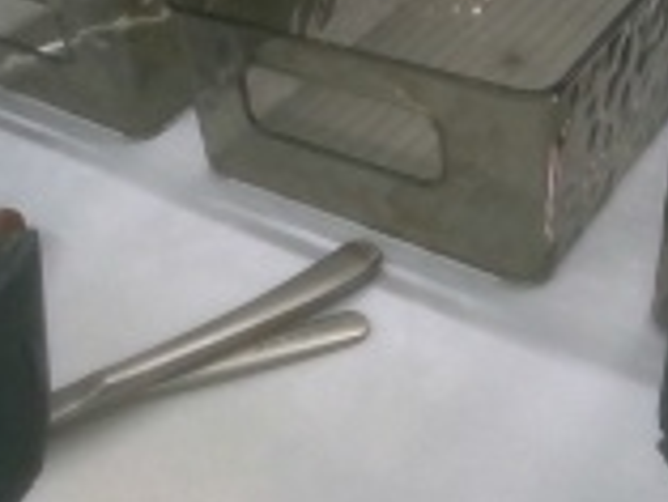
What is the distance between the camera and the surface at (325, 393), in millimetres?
288 millimetres, roughly.
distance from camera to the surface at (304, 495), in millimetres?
The depth is 261 millimetres.
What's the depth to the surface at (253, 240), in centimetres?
That's 34.7 centimetres.
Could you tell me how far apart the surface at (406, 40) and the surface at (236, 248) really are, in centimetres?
Looks like 15.6 centimetres.
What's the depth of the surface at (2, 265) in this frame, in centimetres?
Roughly 8.8 centimetres.
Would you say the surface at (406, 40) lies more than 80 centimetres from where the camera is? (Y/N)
N
